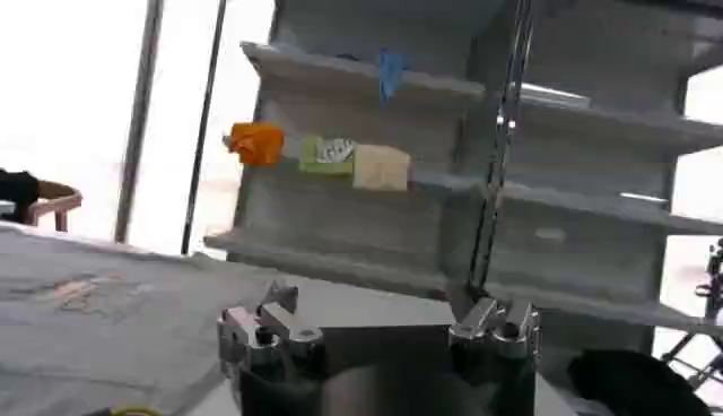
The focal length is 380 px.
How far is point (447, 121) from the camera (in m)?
1.658
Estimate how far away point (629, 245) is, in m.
1.542
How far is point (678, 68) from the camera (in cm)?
137.8
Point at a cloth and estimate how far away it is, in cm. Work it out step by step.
Pixel: (382, 162)
Opposite edges: (354, 165), (408, 170)
Size in the image = sqrt((408 - 354)^2 + (170 - 165)^2) = 54 px
Actual size ≈ 18.9 cm
Depth = focal length * actual size / size in the image = 380 * 18.9 / 54 = 133.0 cm
